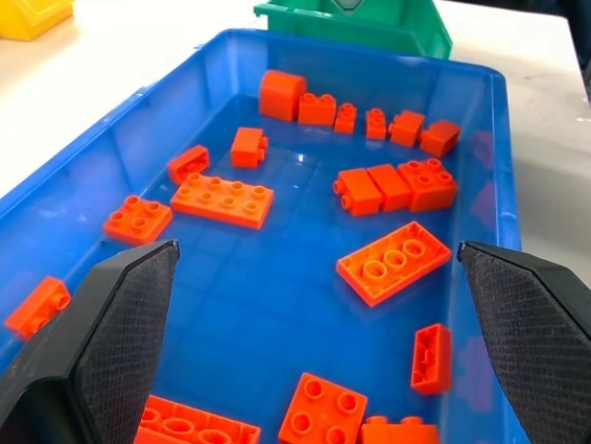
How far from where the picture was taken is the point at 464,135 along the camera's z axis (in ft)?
1.05

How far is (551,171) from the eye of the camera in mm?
326

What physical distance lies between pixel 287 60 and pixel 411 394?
27.1 cm

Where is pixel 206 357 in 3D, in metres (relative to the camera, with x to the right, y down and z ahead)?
(-0.043, 0.065, 0.194)

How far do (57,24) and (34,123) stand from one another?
0.24 meters

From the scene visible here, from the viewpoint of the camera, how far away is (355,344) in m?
0.20

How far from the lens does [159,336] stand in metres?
0.09

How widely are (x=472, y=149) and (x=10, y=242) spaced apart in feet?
0.91

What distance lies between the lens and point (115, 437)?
0.212 ft

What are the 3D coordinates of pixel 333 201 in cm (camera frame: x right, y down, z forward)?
(2.5, -1.4, 27.6)

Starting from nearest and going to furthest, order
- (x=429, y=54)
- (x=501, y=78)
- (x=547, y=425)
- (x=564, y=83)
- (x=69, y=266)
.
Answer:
(x=547, y=425) → (x=69, y=266) → (x=501, y=78) → (x=429, y=54) → (x=564, y=83)

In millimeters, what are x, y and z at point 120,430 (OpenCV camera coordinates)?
(-29, 35, 67)

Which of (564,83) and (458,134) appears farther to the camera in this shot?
(564,83)

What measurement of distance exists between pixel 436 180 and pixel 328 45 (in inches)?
5.66

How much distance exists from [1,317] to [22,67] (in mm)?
342

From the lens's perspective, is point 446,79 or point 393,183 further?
point 446,79

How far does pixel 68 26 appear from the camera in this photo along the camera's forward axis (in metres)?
0.49

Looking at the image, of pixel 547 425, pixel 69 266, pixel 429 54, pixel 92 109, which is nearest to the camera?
pixel 547 425

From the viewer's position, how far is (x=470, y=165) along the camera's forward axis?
0.28 metres

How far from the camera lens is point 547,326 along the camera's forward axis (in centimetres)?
7.1

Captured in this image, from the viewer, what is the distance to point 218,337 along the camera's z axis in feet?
0.67

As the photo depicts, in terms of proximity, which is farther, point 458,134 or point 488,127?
point 458,134

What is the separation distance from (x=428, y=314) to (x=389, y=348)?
30 millimetres
